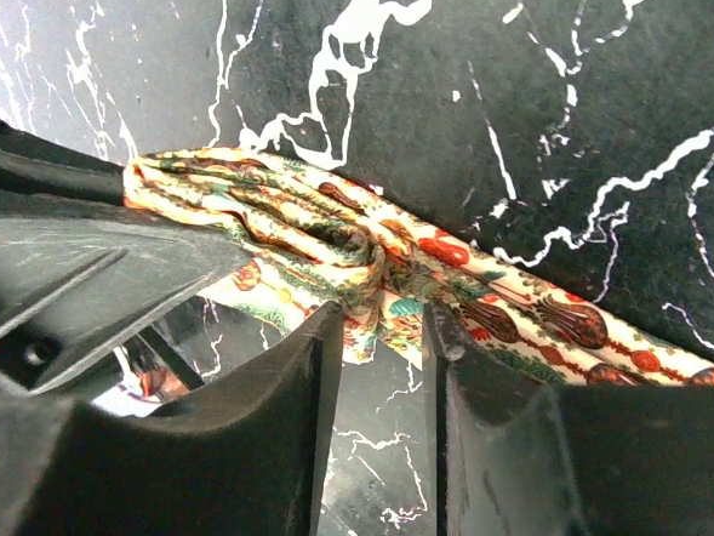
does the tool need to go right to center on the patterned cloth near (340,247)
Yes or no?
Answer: no
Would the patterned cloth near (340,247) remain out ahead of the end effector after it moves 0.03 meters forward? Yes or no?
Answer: no
